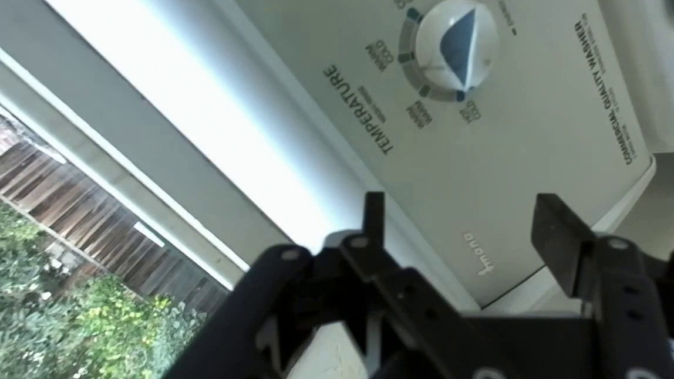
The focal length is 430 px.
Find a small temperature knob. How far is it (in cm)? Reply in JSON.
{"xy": [458, 31], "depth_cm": 18.5}
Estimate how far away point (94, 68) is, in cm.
31.2
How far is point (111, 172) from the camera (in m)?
0.35
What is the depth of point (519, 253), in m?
0.26
